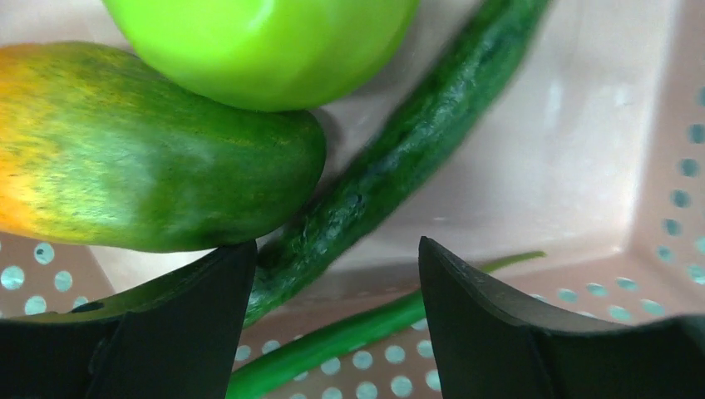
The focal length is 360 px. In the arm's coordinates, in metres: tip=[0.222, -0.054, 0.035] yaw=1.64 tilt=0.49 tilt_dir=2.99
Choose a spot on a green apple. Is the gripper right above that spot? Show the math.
Green apple: pixel (265, 54)
Going straight down, the gripper lands at: (336, 243)
Error right in the image: about -0.020 m
Error up in the image: about 0.074 m
Image right, in the arm's axes = (cos(yaw), sin(yaw)) = (cos(1.64), sin(1.64)) = (-0.069, 0.998)
Image up, in the arm's axes = (-sin(yaw), cos(yaw)) = (-0.998, -0.069)
Move = error right * image right + error up * image up = -0.020 * (-0.069, 0.998) + 0.074 * (-0.998, -0.069) = (-0.072, -0.025) m
Goal = tip + move = (0.222, -0.054) + (-0.072, -0.025) = (0.150, -0.079) m
Length of the move = sqrt((-0.072)^2 + (-0.025)^2) = 0.076 m
Lined up (within 0.02 m)? 0.076 >= 0.02, so no
